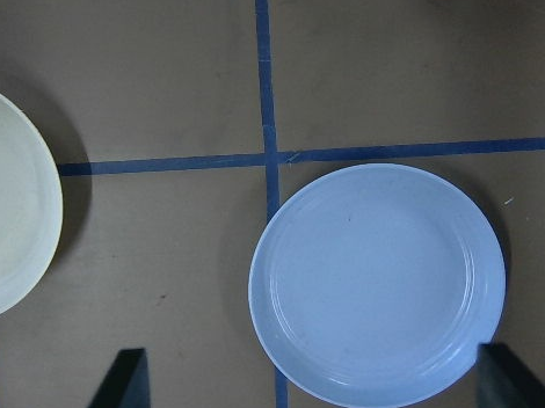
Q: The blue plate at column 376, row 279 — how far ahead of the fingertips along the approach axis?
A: Still 10.8 in.
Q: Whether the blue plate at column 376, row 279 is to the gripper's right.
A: Yes.
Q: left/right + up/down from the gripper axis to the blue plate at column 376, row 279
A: Go 2.9 in to the right and 2.7 in down.
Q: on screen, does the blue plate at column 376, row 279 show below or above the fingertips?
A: In the image, the blue plate at column 376, row 279 is above the fingertips.
